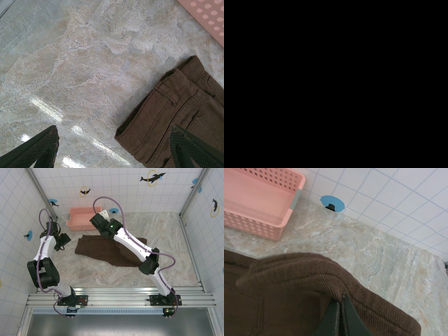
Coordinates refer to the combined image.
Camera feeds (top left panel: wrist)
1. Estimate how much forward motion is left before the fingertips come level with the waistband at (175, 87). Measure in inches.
roughly 5 in
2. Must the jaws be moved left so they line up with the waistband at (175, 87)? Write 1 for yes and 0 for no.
0
